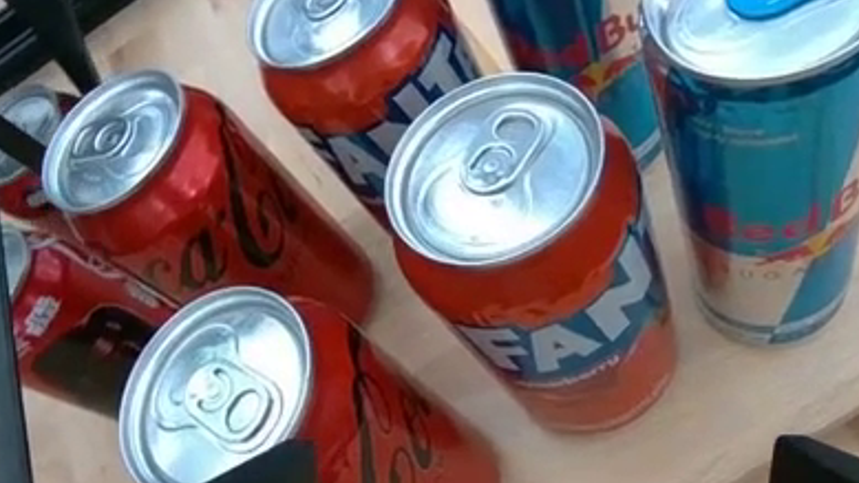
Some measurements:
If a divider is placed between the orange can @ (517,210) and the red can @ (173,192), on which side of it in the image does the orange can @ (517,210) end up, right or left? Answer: right
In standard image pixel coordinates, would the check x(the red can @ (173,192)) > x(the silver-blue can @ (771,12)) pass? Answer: no
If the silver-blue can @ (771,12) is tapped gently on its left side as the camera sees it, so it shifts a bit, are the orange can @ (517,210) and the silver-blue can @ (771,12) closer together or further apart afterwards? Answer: further apart
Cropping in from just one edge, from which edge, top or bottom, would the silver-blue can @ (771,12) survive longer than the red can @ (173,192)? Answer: bottom
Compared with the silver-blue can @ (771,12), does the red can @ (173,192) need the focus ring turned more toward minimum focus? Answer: no
